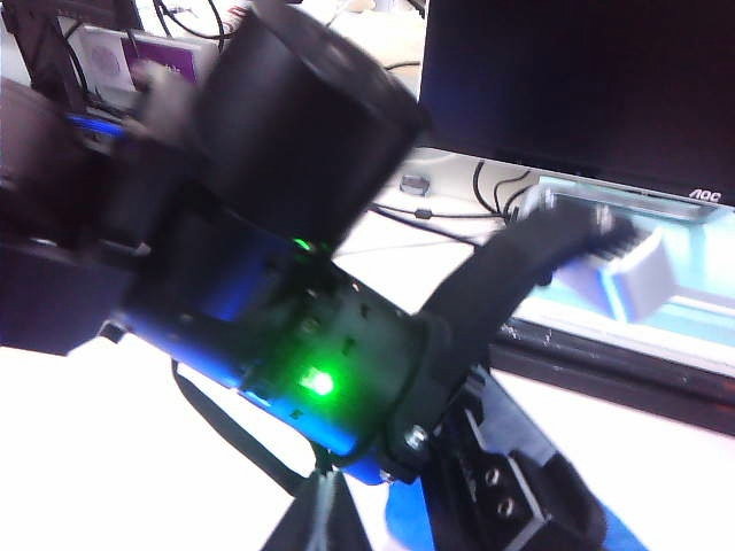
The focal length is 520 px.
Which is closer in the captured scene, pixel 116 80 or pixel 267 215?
pixel 267 215

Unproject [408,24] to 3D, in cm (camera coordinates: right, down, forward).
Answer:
(5.4, -39.5, 83.2)

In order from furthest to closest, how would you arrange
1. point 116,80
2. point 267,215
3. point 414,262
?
point 116,80
point 414,262
point 267,215

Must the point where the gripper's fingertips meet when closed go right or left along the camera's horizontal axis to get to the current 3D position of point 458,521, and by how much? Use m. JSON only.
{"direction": "right", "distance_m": 0.032}

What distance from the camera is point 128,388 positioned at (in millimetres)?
523

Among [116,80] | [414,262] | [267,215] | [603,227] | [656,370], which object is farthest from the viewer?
[116,80]

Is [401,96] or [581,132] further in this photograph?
[581,132]

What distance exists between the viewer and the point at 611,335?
1.680ft

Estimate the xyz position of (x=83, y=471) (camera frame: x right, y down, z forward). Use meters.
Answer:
(-0.257, 0.175, 0.463)

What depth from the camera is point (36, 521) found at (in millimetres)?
431

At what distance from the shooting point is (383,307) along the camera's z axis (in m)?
0.176

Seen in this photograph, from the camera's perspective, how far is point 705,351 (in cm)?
49.3

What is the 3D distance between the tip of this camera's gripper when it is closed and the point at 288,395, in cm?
7.4

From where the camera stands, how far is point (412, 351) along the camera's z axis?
0.568 feet

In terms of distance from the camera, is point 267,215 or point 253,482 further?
point 253,482

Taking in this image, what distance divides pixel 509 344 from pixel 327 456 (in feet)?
1.242

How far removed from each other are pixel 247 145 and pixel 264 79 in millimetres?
16

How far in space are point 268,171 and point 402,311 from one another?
7.4 cm

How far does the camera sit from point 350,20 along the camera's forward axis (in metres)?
0.841

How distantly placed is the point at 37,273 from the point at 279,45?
3.10 inches

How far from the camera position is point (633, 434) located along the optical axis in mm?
503

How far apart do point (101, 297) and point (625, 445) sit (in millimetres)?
499

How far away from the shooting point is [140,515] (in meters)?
0.437

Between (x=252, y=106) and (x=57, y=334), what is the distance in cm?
7.9

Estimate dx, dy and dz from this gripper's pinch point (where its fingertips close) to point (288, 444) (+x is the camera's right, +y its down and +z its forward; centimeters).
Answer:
(-7.0, 12.1, 38.9)

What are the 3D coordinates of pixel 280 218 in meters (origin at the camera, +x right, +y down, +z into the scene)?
(-0.025, -0.015, 0.138)

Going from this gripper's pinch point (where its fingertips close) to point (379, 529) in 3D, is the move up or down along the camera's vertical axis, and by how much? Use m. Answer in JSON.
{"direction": "down", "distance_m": 0.176}
